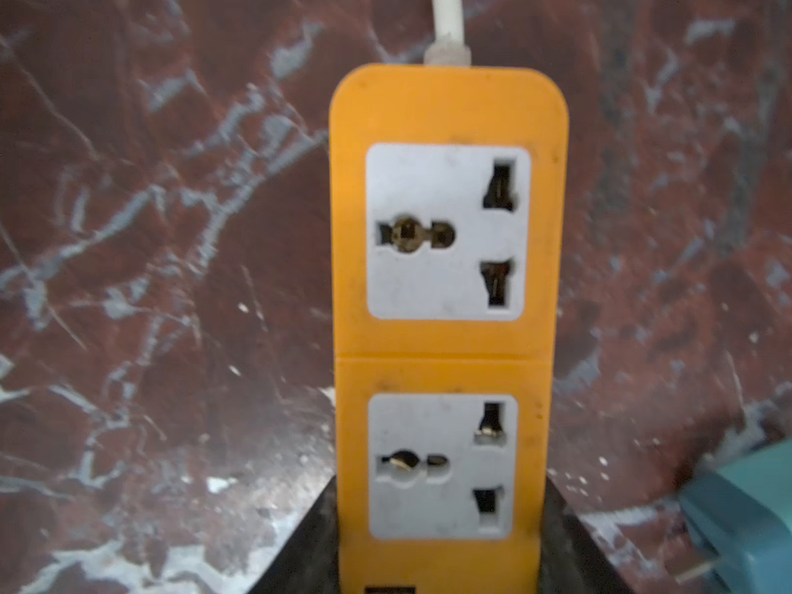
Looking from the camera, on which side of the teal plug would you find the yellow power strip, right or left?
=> left
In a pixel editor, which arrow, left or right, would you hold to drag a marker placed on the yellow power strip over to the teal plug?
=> right
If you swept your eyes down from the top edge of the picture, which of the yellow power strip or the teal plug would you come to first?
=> the yellow power strip
